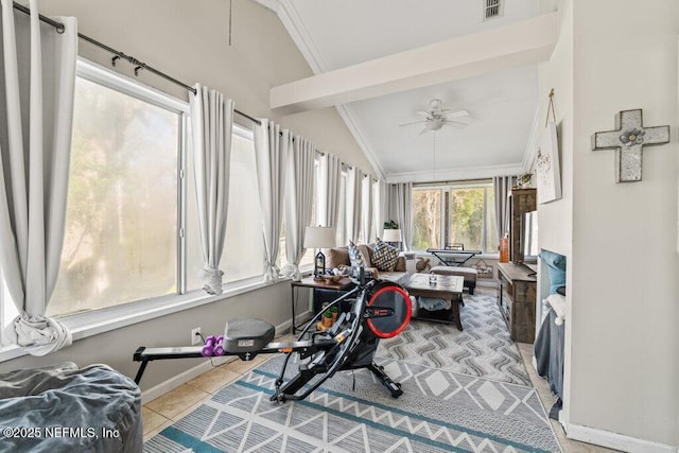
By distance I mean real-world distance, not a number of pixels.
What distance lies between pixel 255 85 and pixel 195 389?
2.80 metres

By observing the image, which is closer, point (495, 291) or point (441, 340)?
point (441, 340)

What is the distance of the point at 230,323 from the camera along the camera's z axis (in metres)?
1.78

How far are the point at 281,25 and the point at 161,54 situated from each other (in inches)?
73.3

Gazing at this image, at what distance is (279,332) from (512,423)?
227cm

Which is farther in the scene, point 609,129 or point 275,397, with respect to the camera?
point 275,397

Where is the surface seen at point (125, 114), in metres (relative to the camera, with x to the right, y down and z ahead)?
(-1.47, -0.77, 1.96)

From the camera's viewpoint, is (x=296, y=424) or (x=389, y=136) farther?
(x=389, y=136)

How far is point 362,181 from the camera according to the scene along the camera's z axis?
5.59 meters

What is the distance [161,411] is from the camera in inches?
71.9

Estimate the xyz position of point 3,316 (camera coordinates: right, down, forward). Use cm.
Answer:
(-170, 46, 144)

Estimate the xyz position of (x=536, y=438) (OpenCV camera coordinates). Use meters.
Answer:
(1.10, 1.18, 1.59)

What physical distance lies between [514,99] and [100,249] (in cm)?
511

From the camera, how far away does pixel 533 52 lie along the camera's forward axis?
2.20 meters

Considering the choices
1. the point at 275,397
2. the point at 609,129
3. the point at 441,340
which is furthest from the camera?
the point at 441,340

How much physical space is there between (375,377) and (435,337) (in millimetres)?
1102

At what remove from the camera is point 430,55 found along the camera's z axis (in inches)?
97.0

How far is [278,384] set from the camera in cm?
192

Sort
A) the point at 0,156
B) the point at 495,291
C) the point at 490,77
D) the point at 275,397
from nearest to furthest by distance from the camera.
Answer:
the point at 0,156
the point at 275,397
the point at 490,77
the point at 495,291

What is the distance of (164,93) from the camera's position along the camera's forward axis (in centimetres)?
208

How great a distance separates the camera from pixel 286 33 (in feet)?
11.5

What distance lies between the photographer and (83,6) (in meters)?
1.66

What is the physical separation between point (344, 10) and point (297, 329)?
366 cm
